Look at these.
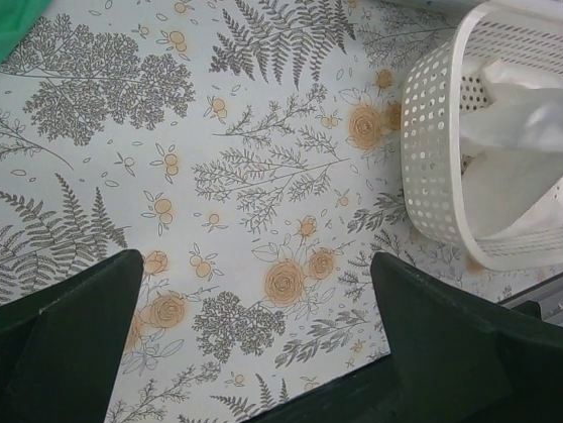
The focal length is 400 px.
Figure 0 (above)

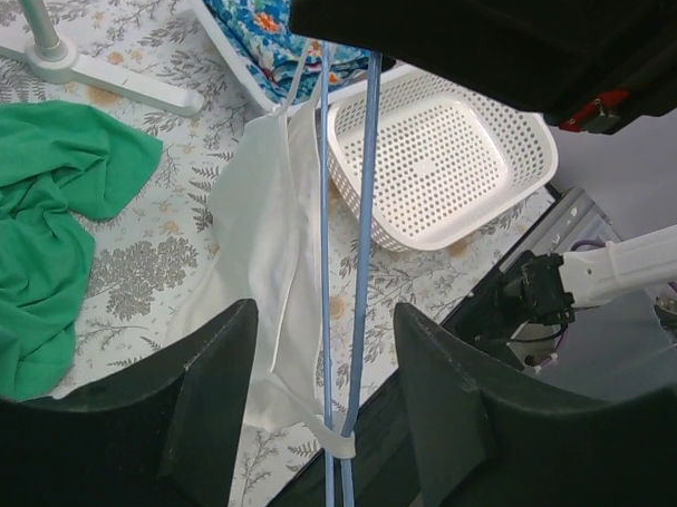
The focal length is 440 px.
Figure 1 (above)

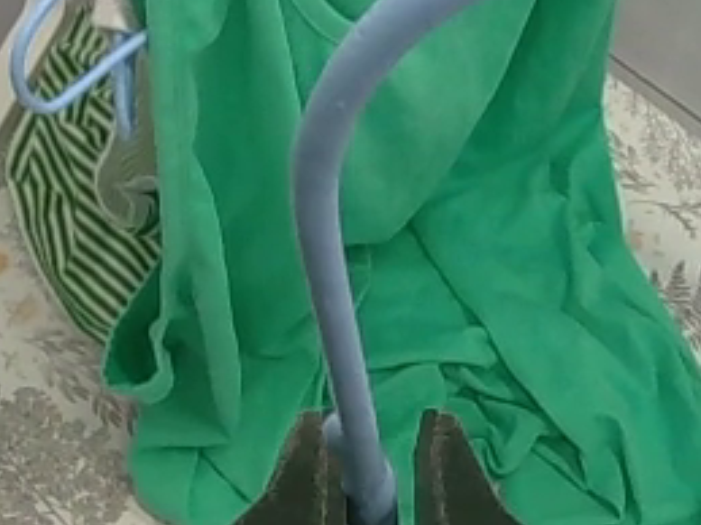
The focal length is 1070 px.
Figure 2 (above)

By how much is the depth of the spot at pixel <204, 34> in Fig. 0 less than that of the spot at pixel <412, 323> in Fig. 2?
30.9 cm.
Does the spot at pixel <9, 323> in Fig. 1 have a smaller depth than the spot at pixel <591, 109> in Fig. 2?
Yes.
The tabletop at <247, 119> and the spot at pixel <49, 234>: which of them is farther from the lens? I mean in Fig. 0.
The tabletop at <247, 119>.
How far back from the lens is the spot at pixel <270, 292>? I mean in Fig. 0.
About 35.0 cm.
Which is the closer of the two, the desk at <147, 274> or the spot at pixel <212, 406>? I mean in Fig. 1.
The spot at pixel <212, 406>.
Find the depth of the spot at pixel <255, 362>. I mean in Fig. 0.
About 34.4 cm.
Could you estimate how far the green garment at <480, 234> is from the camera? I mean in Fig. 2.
About 68.2 cm.
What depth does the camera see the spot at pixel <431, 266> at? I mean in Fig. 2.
About 65.7 cm.
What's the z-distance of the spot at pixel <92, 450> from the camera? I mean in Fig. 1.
About 4.9 cm.
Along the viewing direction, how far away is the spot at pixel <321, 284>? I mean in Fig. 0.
About 37.5 cm.
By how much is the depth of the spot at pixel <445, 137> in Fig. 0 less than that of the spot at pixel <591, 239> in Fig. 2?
35.4 cm.
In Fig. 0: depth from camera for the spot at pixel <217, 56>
About 32.1 cm.
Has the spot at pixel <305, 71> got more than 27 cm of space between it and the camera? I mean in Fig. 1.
Yes.
